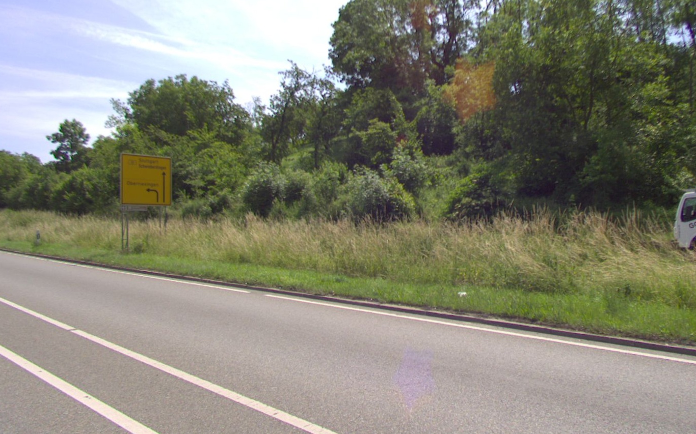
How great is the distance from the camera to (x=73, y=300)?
10.4 metres

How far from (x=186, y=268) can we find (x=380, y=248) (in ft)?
18.8

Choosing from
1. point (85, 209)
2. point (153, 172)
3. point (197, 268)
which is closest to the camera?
point (197, 268)

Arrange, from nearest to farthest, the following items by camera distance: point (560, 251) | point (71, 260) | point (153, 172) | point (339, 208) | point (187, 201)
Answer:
point (560, 251) → point (71, 260) → point (153, 172) → point (339, 208) → point (187, 201)

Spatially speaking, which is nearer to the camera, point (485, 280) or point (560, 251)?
point (560, 251)

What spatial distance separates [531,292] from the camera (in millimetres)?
8749

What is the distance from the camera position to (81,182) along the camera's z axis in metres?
55.9

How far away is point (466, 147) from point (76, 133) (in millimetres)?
66004

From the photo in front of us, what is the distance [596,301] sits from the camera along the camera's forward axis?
7.37 metres

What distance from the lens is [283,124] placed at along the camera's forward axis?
49489mm

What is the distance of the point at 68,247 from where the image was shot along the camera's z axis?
1061 inches

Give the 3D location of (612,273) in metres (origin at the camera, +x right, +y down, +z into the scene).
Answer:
(4.49, 0.93, 8.34)

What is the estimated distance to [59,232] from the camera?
31884mm

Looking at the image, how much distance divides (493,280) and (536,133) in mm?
17152

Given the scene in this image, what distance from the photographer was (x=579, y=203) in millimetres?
24541

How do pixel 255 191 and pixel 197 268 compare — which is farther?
pixel 255 191

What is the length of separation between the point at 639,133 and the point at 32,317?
25192 mm

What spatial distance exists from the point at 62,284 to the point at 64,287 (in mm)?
563

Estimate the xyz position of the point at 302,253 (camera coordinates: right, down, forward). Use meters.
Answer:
(-1.19, 0.93, 13.60)

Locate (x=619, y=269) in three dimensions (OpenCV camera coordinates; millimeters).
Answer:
(4441, 841, 8020)

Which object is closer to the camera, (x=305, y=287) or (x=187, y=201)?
(x=305, y=287)

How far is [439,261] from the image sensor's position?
10.7m

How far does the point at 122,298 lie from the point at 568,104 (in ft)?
85.4
